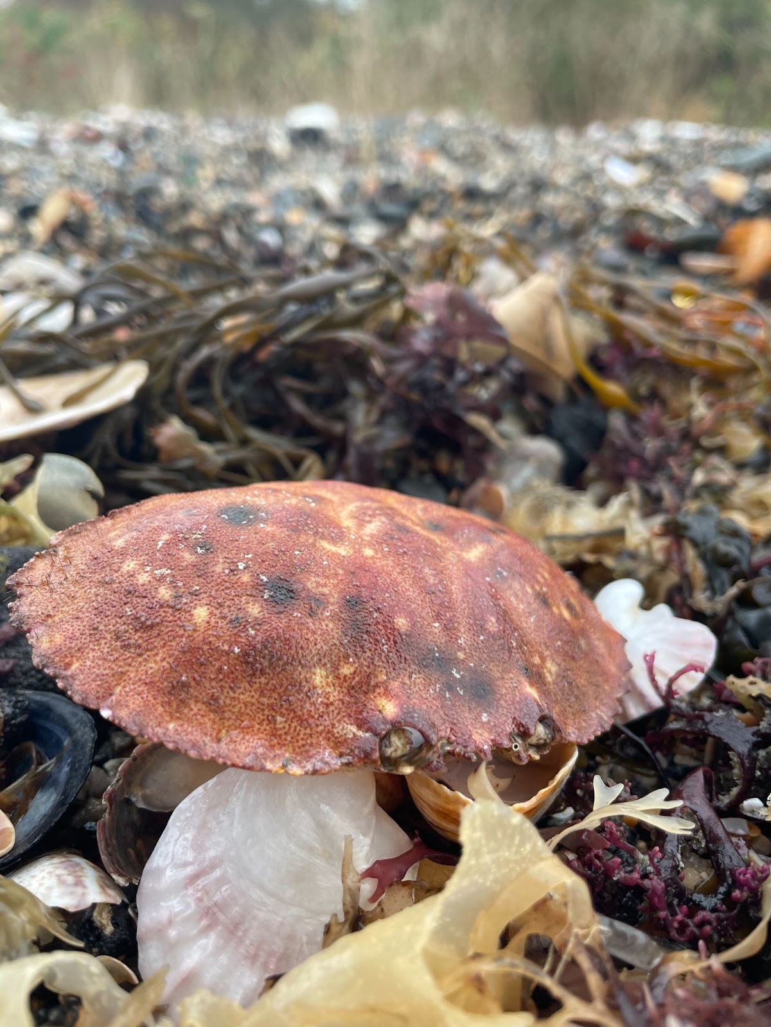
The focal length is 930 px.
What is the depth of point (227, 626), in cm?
13.0
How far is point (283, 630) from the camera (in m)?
0.13
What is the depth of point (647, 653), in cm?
17.6
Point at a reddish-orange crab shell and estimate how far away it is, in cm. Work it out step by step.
Pixel: (319, 631)
Edge pixels: (15, 605), (622, 656)
Apparent size = √((622 − 15)² + (656 − 605)²) = 609 px
True size ≈ 8.9 cm
Depth = focal length × true size / apparent size = 930 × 8.9 / 609 = 13.6 cm
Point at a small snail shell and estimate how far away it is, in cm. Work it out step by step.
Pixel: (504, 780)
Edge pixels: (416, 802), (572, 769)
Apparent size = √((572 − 416)² + (802 − 769)²) = 159 px
True size ≈ 2.6 cm
Depth = focal length × true size / apparent size = 930 × 2.6 / 159 = 15.2 cm
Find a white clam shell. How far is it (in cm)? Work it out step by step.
Pixel: (254, 876)
Edge pixels: (141, 970), (373, 775)
Apparent size = √((373 − 141)² + (970 − 775)²) = 303 px
True size ≈ 4.4 cm
Depth = focal length × true size / apparent size = 930 × 4.4 / 303 = 13.5 cm
